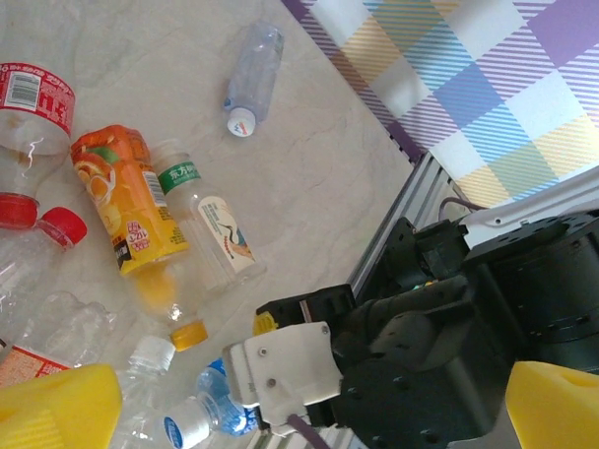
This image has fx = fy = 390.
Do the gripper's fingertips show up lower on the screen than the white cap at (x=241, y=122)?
yes
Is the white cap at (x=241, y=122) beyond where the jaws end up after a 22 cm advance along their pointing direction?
yes
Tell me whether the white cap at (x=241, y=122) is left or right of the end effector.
left
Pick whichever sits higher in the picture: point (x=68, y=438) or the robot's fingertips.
the robot's fingertips
